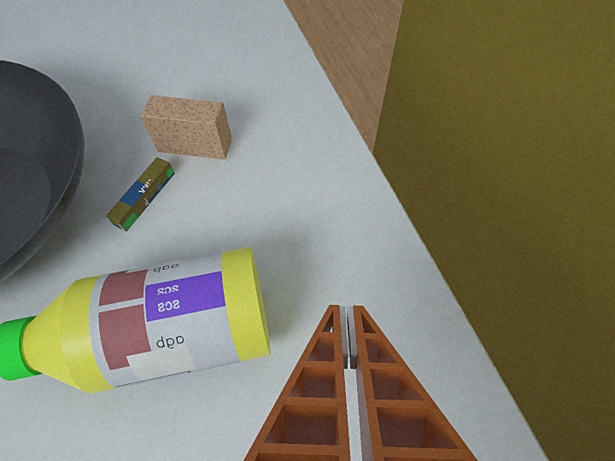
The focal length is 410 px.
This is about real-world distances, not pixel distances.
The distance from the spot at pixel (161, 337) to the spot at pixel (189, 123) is 15.0 cm.
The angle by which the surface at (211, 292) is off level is 4 deg.
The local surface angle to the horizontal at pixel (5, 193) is 0 deg.
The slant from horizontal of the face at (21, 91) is 54 deg.
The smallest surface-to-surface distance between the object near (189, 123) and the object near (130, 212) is 1.4 cm.
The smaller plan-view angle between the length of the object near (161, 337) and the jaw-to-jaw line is 14 deg.
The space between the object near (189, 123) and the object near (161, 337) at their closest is 9.5 cm.
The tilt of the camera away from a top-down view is 29 deg.
